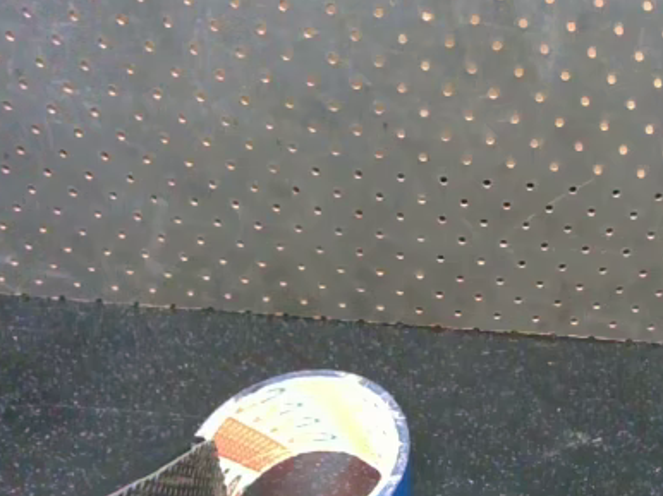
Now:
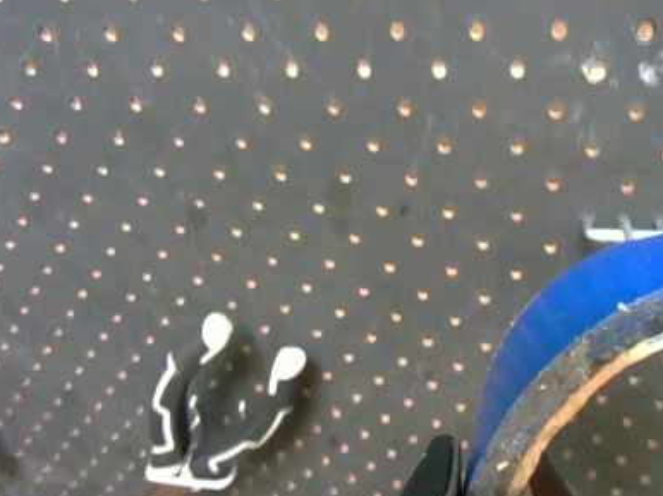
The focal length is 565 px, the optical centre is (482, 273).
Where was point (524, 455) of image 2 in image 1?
moved
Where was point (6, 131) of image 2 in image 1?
out of view
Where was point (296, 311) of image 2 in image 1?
out of view
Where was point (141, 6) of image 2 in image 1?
out of view
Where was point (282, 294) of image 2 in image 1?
out of view
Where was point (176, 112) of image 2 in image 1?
out of view
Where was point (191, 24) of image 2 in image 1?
out of view
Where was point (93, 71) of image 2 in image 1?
out of view
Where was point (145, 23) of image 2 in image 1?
out of view
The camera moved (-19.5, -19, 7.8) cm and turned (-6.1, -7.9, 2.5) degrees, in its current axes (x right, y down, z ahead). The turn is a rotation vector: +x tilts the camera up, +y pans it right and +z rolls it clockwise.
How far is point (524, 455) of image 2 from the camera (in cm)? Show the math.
In image 1: it moved, so can't triangulate
Depth by eye ≈ 7.5 cm
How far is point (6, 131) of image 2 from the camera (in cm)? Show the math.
In image 1: out of view, so can't triangulate
Depth by eye ≈ 22.6 cm
